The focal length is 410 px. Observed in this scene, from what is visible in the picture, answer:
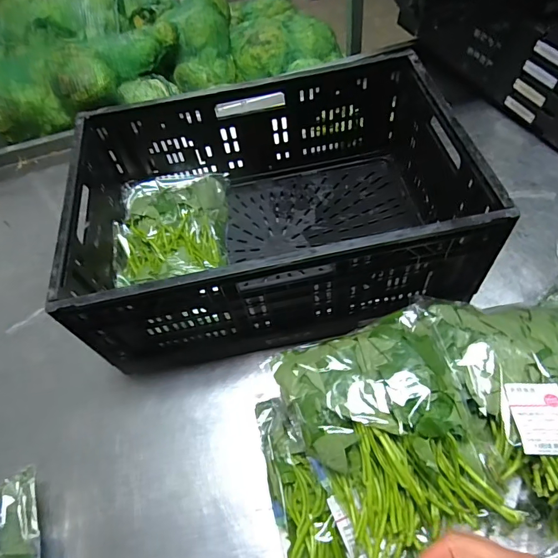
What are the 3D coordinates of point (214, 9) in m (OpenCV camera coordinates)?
(-0.241, -1.013, 1.552)

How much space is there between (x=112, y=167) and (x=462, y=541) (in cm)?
78.2

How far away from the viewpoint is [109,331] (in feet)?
1.96

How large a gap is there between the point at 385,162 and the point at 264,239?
12.39 inches

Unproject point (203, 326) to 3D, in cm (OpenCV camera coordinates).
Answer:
(-11.6, 7.3, 63.4)

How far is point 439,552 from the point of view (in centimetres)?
30.6

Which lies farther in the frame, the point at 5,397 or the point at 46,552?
the point at 5,397

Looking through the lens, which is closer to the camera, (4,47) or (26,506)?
(26,506)

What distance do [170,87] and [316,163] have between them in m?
0.69

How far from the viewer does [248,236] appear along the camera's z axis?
2.699 feet

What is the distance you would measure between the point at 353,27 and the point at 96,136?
3.034 ft

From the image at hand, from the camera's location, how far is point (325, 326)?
67.4cm

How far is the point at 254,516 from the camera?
573 mm

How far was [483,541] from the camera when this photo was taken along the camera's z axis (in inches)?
11.98

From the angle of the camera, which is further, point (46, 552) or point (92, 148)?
point (92, 148)

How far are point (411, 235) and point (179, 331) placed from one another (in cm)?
36.5

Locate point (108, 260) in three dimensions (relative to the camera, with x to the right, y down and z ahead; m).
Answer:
(-0.287, -0.030, 0.694)

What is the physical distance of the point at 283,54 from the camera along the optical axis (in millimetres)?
1330

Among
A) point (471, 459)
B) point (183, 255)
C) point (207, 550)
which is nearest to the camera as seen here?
point (471, 459)

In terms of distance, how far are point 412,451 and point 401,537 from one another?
0.305 feet

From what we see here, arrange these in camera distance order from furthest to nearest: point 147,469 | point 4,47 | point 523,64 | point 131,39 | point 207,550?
point 4,47 → point 131,39 → point 523,64 → point 147,469 → point 207,550

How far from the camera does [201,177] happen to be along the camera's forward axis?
2.804 feet

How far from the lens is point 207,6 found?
60.92 inches
